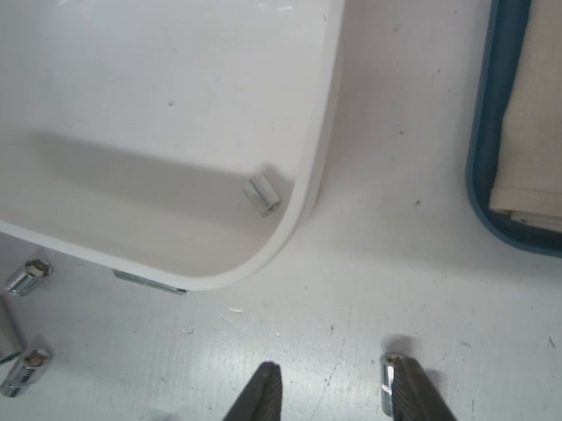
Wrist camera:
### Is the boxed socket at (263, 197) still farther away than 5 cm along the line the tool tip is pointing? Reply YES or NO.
YES.

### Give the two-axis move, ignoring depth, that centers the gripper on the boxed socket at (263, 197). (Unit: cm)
Left 3.2 cm, then up 0.8 cm.

